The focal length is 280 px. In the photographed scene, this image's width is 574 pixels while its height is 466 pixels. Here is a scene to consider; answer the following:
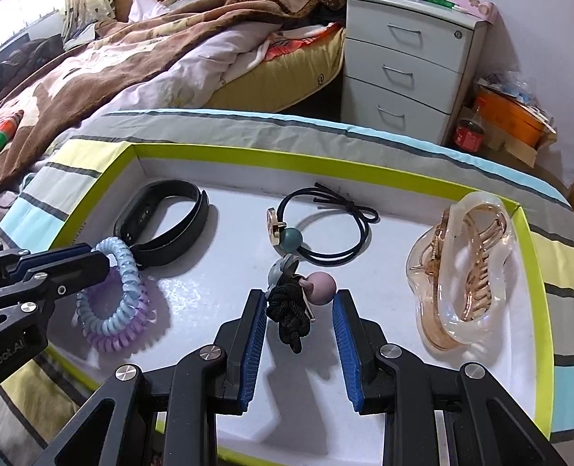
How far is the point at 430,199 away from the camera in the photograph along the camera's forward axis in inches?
6.00

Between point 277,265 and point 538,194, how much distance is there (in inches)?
9.68

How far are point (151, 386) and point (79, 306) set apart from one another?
3.96 inches

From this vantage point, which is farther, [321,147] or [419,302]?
[321,147]

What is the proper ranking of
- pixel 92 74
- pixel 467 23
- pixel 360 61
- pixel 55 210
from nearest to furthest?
1. pixel 55 210
2. pixel 467 23
3. pixel 92 74
4. pixel 360 61

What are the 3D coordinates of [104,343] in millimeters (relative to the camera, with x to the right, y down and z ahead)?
(-98, 59, 120)

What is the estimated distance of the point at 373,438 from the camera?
96 millimetres

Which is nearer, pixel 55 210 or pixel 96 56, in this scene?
pixel 55 210

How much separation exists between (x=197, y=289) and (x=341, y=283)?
0.08 meters

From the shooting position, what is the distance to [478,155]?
821 millimetres

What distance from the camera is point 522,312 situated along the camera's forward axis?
0.11m

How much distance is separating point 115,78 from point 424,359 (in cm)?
76.6

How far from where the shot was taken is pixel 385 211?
16.9 cm

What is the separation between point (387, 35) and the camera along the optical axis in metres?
0.63

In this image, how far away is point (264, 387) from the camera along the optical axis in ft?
0.38

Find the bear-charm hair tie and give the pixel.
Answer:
(292, 310)

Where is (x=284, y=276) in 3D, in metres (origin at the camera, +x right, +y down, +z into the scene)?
(-0.001, 0.018, 0.116)

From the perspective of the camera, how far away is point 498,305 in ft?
0.31
